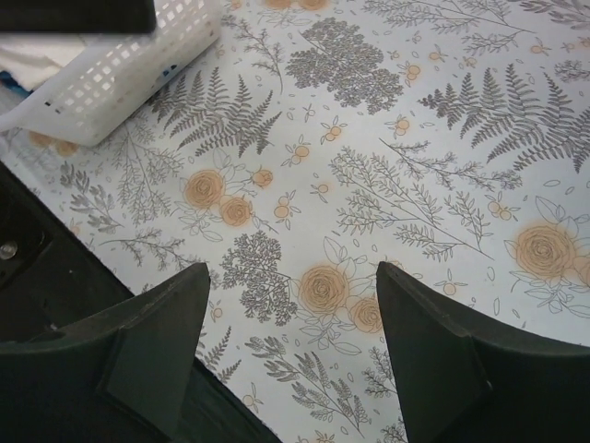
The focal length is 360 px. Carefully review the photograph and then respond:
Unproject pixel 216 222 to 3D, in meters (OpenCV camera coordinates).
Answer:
(-0.072, -0.002, 0.330)

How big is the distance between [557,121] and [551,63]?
0.059 meters

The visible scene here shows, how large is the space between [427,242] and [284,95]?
196 millimetres

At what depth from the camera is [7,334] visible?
334mm

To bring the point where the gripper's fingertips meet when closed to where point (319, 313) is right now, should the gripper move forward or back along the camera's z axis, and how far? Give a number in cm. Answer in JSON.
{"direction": "forward", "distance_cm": 14.1}

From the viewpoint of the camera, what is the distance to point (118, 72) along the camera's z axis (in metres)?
0.317

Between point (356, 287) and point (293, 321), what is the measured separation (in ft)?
0.188

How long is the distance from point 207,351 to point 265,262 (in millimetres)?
86

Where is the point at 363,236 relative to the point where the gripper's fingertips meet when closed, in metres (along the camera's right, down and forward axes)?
(0.058, -0.010, 0.153)

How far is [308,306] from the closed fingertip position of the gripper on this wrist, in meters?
0.151

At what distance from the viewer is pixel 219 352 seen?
29.5 cm

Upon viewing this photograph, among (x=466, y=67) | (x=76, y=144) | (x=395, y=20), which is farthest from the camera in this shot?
(x=76, y=144)

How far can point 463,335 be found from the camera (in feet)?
0.251

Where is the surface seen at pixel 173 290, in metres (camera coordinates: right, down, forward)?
(-0.037, 0.020, 0.110)

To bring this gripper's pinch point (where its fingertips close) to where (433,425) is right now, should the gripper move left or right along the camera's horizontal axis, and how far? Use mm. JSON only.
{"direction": "right", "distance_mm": 36}

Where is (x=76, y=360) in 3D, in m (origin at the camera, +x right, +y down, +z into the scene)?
(-0.037, 0.023, 0.061)

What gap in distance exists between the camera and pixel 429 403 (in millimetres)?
93

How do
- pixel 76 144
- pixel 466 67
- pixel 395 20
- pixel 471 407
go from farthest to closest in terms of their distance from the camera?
pixel 76 144, pixel 395 20, pixel 466 67, pixel 471 407

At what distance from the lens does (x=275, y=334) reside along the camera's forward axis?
291mm

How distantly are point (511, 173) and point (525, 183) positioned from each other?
0.042 feet

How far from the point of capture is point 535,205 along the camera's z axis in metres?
0.285

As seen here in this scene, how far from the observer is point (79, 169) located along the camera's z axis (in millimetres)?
377

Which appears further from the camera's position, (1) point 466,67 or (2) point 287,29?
(2) point 287,29

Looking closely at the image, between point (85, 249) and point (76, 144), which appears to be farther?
point (76, 144)

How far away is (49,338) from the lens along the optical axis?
75 millimetres

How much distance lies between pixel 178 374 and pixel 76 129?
30.8 cm

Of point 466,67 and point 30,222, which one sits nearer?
point 466,67
